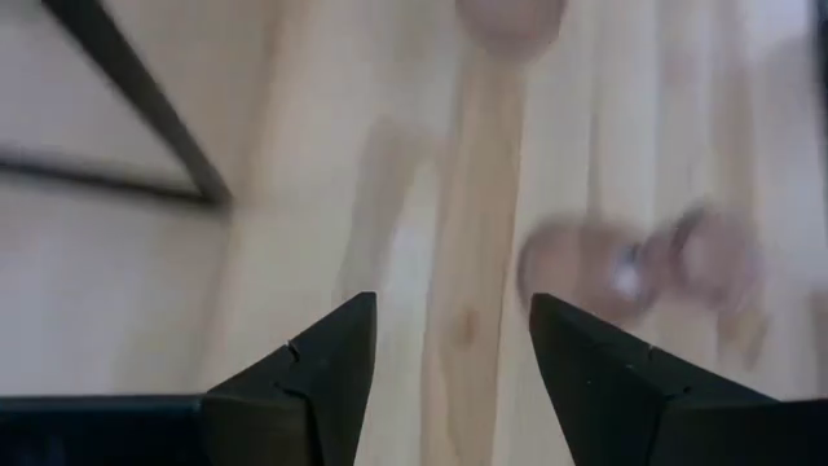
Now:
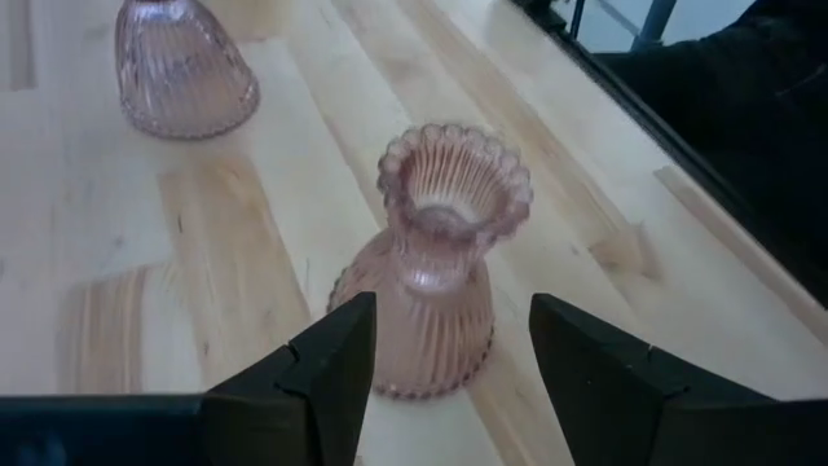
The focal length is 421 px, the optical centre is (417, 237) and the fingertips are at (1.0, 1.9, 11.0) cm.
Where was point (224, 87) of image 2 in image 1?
[533, 12]
